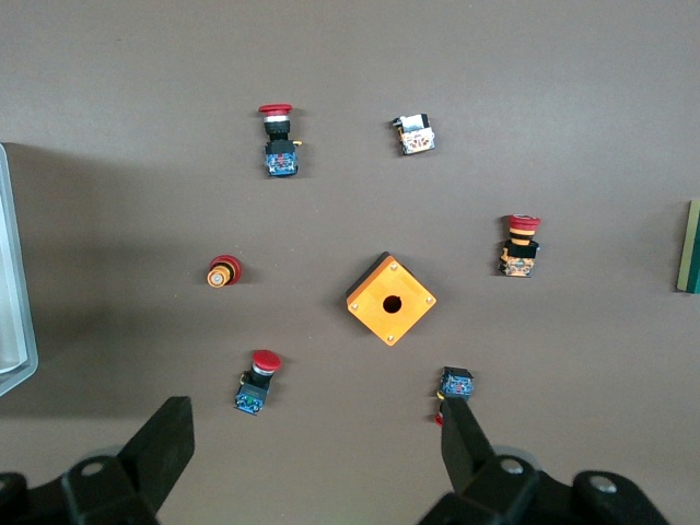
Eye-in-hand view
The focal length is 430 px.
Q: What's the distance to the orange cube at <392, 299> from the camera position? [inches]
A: 19.7 inches
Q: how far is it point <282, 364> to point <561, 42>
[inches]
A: 20.7 inches
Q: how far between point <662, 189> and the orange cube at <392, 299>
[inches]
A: 15.0 inches
